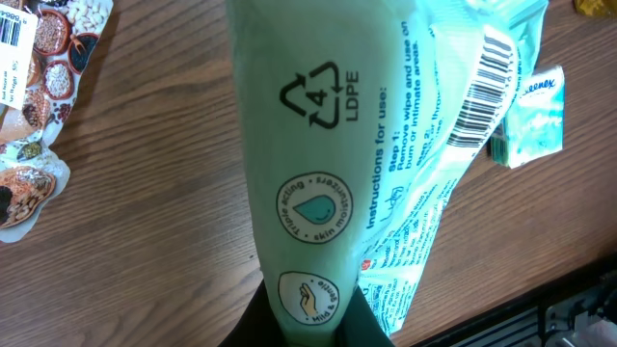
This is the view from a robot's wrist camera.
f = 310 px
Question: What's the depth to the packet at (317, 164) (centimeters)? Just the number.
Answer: 5.1

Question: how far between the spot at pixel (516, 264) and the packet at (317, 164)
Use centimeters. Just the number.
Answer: 40.0

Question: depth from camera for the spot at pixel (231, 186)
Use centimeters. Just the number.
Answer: 24.5

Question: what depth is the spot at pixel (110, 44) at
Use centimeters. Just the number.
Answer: 19.2

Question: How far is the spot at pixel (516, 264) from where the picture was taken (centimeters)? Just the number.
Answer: 35.6

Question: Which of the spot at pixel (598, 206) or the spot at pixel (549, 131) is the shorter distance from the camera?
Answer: spot at pixel (549, 131)

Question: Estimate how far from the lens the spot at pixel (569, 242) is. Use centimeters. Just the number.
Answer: 36.2

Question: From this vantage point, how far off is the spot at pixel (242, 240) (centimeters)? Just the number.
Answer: 26.6

